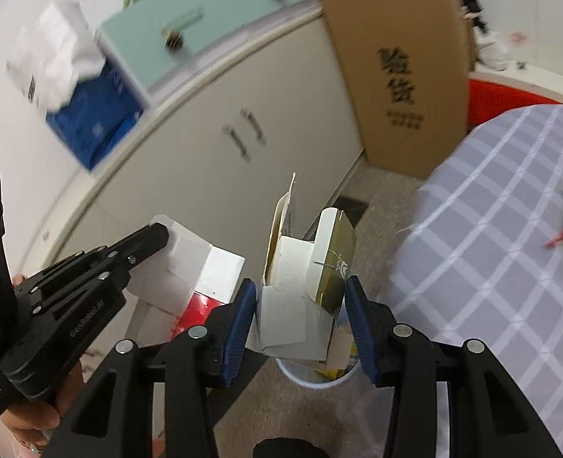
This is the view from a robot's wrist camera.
From this vantage point, how far off is point (139, 96)? Answer in inches. Leave out the unit.
=> 20.8
I want the one farther from the camera, point (329, 204) or point (194, 303).
=> point (329, 204)
Compute the depth of point (360, 136) in camera coordinates. Answer in inches. Leave out the unit.
=> 42.6
How far is point (272, 39) to point (458, 124)? Answer in inches. Leave out the unit.
=> 27.1
What distance separates point (408, 33) from the camera? Answer in inches. Leave out the unit.
=> 20.4
Along the viewing direction, how far away is point (272, 39)? Answer in inches. Leave out the unit.
=> 22.9
Quick check: how far is point (139, 96) from point (360, 136)? Answer in inches. Leave out the unit.
=> 36.8
From where this photo was taken, how far away is point (458, 124)? Answer in inches. Leave out the unit.
=> 26.7
